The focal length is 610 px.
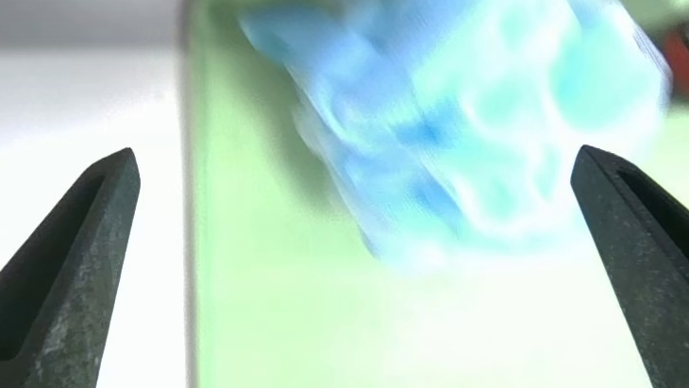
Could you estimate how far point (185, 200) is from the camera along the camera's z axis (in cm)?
29.6

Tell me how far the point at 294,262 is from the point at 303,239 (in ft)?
0.041

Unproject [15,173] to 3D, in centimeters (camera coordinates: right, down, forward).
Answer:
(-15.8, -1.0, 28.1)

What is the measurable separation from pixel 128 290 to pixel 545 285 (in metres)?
0.214

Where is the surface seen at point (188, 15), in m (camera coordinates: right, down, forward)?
(-0.077, -0.087, 0.291)

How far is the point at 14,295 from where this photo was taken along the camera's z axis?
0.081 m

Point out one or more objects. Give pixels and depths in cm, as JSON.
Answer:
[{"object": "towel", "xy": [488, 99], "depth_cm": 20.2}]

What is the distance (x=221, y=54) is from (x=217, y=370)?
15.6 centimetres

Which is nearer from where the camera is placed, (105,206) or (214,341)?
(105,206)

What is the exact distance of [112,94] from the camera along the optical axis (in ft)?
0.943

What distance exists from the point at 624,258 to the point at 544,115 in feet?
0.353

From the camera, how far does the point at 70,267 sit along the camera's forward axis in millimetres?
85

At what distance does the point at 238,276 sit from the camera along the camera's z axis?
0.988ft

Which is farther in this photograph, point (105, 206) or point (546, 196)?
point (546, 196)

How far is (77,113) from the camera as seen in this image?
285mm

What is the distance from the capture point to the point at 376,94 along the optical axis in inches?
8.37

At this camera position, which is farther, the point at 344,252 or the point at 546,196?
the point at 344,252

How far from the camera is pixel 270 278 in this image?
0.304m
